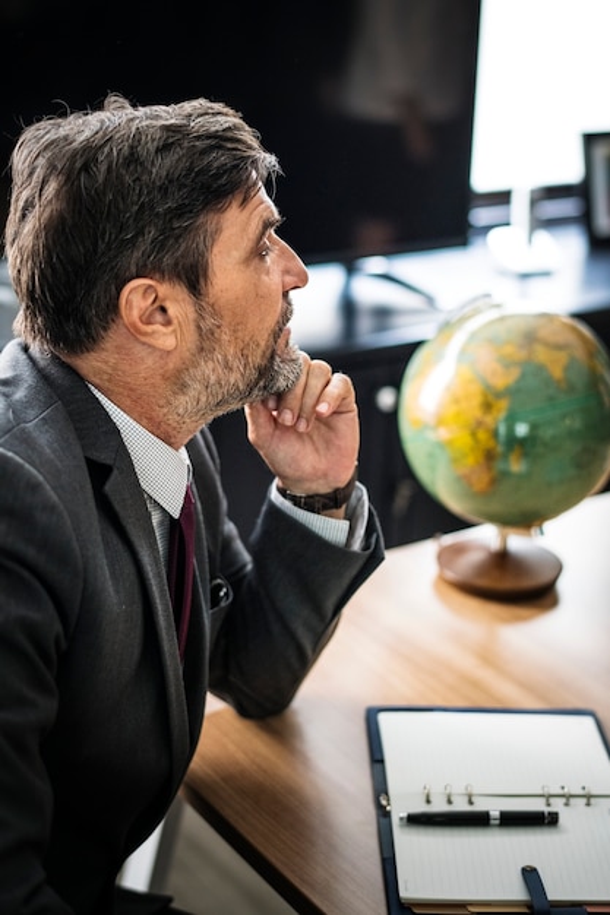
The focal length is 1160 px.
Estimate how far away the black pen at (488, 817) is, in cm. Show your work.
Edges: (399, 818), (558, 818)
Actual size across the line of sight ≈ 15.8 cm
Size in pixels = 558 - 399 = 159 px
Distance = focal length × actual size / size in pixels = 1160 × 15.8 / 159 = 115.3 cm
